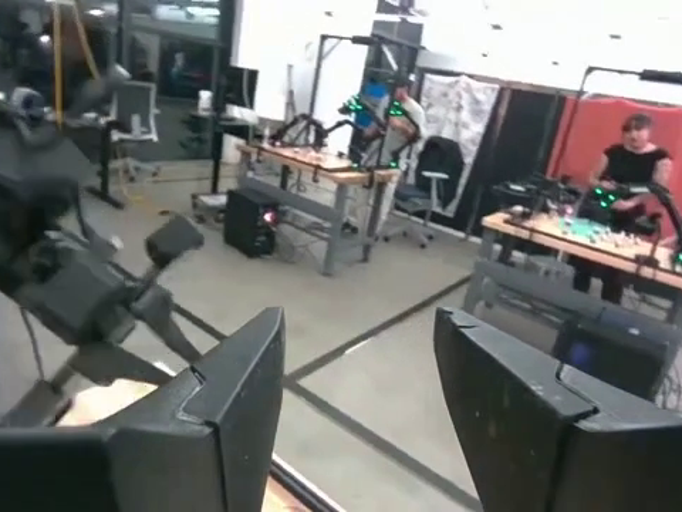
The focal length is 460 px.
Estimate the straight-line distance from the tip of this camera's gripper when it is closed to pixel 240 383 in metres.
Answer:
0.05

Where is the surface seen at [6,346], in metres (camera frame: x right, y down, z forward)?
(-1.723, 0.464, 2.309)

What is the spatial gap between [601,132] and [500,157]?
124.5cm

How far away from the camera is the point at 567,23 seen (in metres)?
4.37

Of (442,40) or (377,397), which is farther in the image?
(442,40)

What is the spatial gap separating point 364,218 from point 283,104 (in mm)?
1177

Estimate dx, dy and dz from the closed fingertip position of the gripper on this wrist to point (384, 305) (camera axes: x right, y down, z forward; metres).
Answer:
(0.311, 0.345, 3.356)

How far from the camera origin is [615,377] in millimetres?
2506

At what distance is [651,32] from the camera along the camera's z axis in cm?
392.3

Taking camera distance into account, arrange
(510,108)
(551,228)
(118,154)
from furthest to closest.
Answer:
1. (118,154)
2. (510,108)
3. (551,228)

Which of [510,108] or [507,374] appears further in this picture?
[510,108]

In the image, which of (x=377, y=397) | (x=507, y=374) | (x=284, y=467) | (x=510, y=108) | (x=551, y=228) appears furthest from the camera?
(x=510, y=108)

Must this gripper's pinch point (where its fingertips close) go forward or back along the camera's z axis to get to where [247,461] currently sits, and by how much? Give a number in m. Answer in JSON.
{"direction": "back", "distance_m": 0.040}

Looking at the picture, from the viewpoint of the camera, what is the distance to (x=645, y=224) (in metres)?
2.92

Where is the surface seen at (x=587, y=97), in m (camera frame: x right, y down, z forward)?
(1.820, -1.172, 3.445)

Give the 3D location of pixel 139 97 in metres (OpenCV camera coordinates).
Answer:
(-2.198, -1.732, 4.948)

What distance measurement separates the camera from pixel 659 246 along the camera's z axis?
285.0 cm

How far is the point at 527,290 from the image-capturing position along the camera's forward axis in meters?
2.94

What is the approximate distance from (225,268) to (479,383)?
11.941 ft

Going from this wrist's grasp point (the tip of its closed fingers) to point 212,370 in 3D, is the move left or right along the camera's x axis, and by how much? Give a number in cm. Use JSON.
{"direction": "left", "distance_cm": 2.7}

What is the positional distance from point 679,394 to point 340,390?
2.08 m

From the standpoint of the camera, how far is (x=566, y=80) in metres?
4.40

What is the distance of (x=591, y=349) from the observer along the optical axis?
8.319 feet

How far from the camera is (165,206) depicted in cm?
463.6

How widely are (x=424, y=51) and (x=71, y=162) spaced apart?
5596 mm

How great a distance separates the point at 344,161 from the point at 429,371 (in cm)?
180.3

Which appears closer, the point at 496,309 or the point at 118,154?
the point at 496,309
